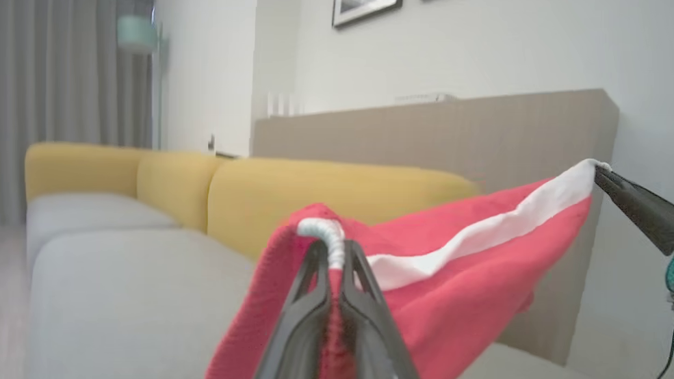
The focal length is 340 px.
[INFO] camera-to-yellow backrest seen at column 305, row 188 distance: 99 centimeters
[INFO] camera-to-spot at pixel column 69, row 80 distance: 274 centimeters
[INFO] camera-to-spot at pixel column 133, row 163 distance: 231 centimeters
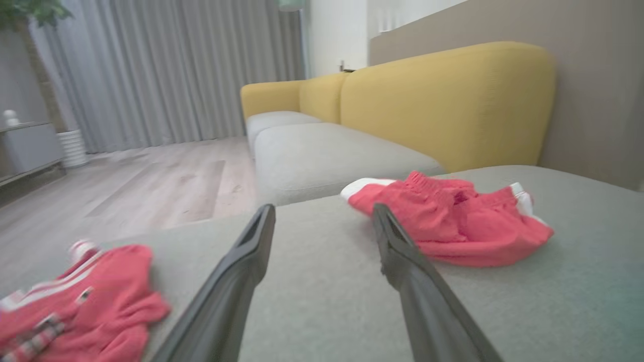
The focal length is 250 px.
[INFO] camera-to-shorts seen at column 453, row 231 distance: 26 centimeters
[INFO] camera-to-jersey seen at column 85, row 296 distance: 21 centimeters
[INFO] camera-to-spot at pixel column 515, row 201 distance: 30 centimeters
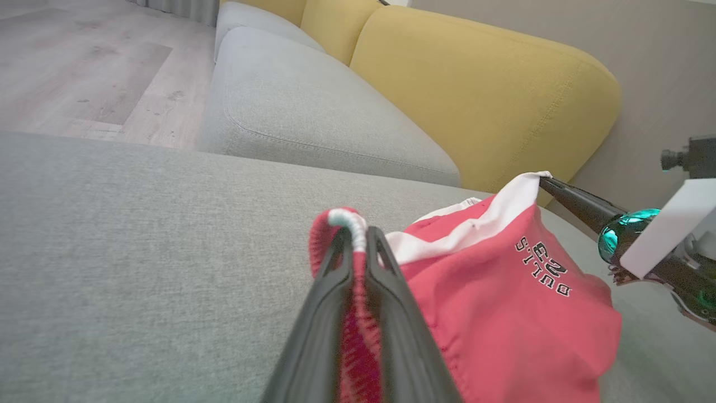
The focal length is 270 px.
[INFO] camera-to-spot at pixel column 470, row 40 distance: 78 centimeters
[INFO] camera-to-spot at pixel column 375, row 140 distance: 55 centimeters
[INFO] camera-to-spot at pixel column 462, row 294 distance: 15 centimeters
